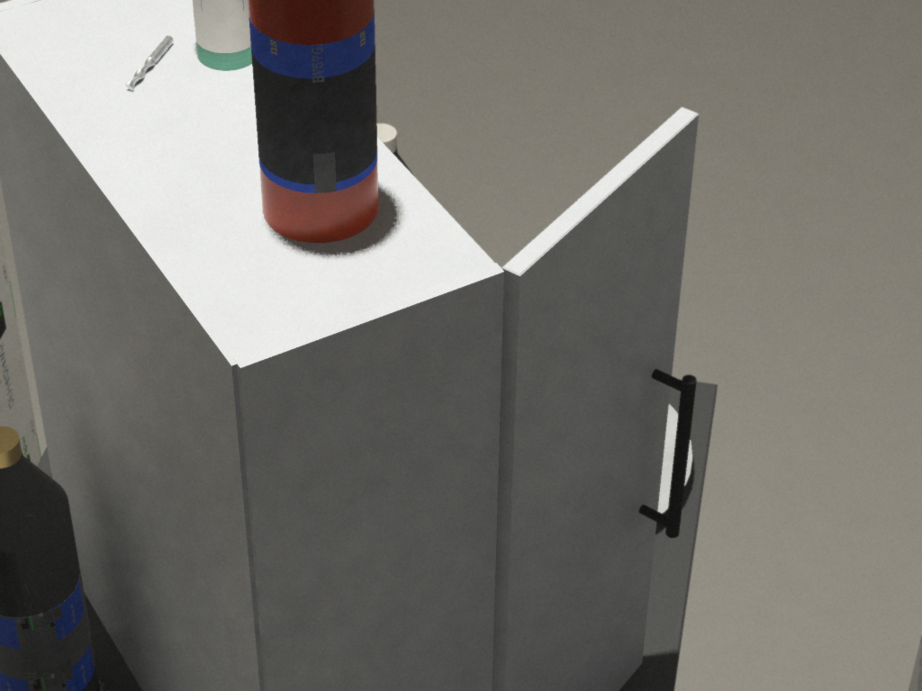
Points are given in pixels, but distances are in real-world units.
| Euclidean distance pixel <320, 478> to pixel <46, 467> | 0.75 meters |
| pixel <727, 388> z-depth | 3.37 meters |
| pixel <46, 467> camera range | 2.00 meters |
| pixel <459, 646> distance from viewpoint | 1.52 meters |
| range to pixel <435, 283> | 1.29 meters |
